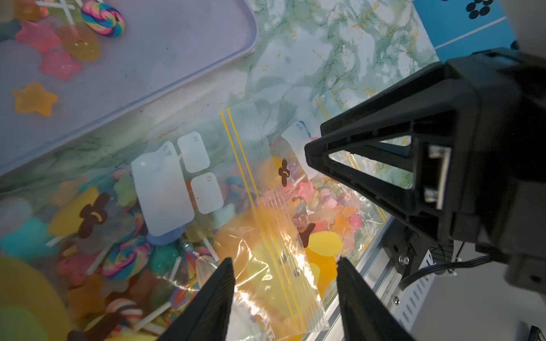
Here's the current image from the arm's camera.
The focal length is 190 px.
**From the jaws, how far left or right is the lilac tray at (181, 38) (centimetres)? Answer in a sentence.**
The left/right displacement of the lilac tray relative to the tool tip is 9.8 centimeters left.

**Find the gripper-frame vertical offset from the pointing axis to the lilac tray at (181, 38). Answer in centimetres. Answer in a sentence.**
For the arm to point straight at the lilac tray at (181, 38), its up/down shift in the end effector's frame is 10.3 centimeters up.

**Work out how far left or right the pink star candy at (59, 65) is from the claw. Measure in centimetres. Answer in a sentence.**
The side-to-side move that centers the gripper on the pink star candy at (59, 65) is 16.9 centimeters left.

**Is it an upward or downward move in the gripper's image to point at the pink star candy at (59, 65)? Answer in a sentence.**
In this camera frame, the fingers aim at the pink star candy at (59, 65) once they move up.

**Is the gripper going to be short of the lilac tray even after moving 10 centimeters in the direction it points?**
Yes.

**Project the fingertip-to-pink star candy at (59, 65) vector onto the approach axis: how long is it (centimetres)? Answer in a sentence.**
Only counting the approach direction, the pink star candy at (59, 65) is forward of the fingertip plane by 9.7 centimeters.

